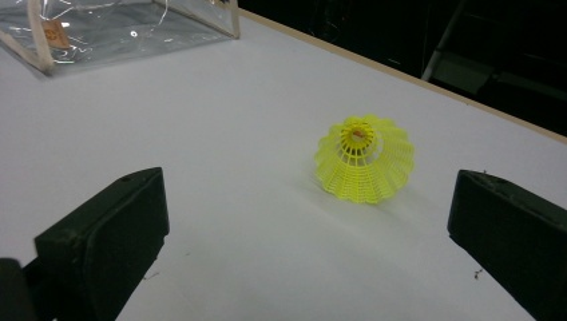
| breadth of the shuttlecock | 2.5 inches |
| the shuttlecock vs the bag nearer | the shuttlecock |
